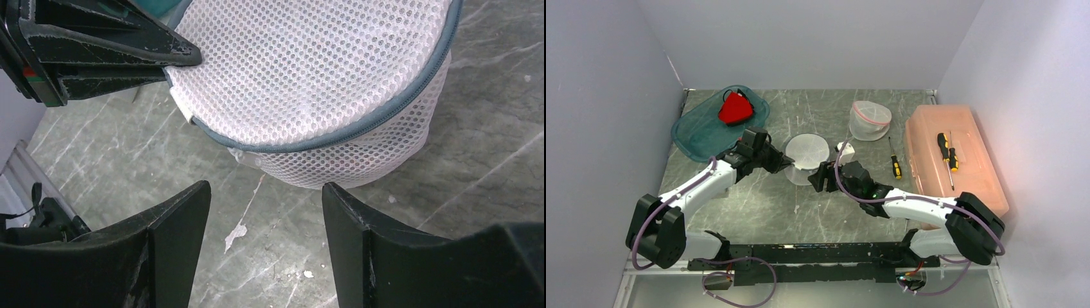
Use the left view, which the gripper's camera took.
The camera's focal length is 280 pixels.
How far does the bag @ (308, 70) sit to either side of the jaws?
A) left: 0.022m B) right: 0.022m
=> B) right: 0.022m
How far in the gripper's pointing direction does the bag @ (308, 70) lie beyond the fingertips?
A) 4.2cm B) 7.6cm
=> A) 4.2cm
